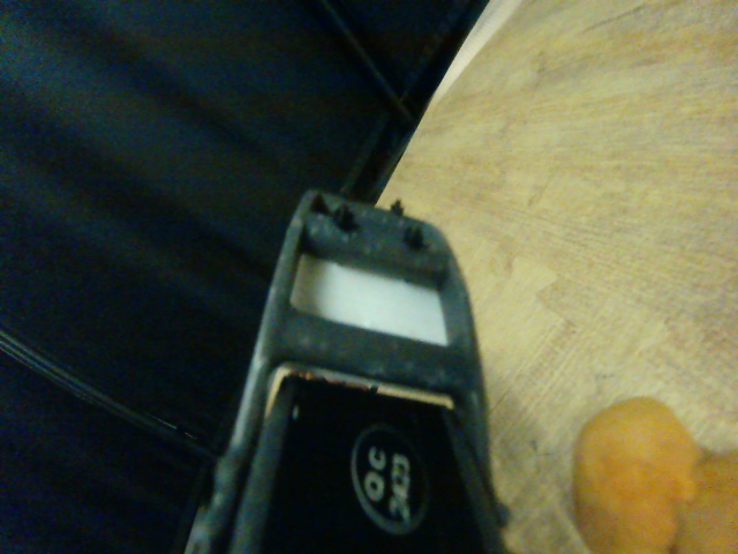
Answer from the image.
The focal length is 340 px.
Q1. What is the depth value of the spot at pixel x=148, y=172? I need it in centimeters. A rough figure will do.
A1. 52cm

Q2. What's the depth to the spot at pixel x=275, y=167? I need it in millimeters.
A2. 558mm

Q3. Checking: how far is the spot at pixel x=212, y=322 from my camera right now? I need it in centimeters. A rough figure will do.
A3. 59cm

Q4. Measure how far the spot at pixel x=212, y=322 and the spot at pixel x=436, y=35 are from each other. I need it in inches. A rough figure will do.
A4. 23in

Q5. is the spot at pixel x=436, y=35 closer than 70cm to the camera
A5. yes

